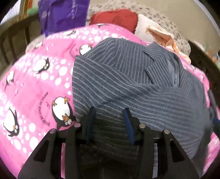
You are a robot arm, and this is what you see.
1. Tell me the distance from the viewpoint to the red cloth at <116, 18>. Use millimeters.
507 mm
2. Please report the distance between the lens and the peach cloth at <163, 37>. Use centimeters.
45 cm
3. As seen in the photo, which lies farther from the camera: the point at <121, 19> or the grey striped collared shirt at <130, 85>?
the point at <121, 19>
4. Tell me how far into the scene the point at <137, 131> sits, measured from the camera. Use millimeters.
69 mm
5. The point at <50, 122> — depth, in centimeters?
9 cm
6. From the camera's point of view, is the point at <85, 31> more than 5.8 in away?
yes
